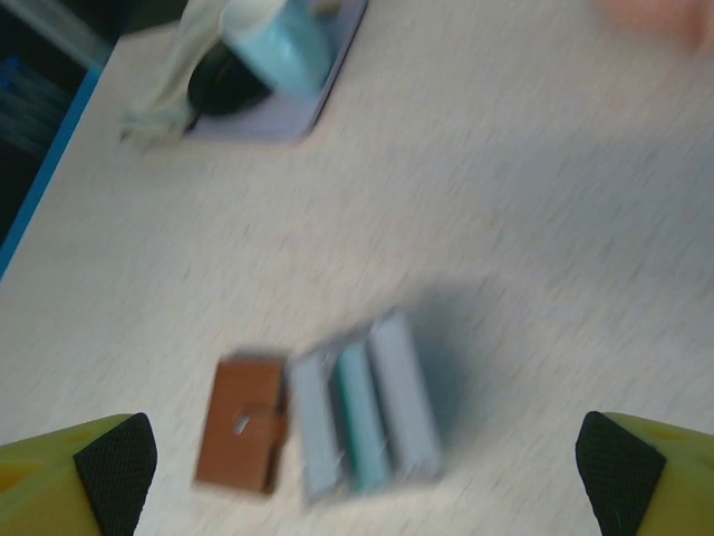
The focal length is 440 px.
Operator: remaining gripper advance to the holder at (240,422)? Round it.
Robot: 19 cm ahead.
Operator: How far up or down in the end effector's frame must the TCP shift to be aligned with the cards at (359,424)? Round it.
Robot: Move 13 cm down.
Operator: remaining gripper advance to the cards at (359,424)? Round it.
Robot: 13 cm ahead.
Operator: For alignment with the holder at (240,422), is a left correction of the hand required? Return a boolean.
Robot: True
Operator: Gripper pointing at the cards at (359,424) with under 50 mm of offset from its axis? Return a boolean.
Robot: False
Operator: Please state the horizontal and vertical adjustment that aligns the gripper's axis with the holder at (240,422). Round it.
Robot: You'd move 10 cm left and 19 cm down.
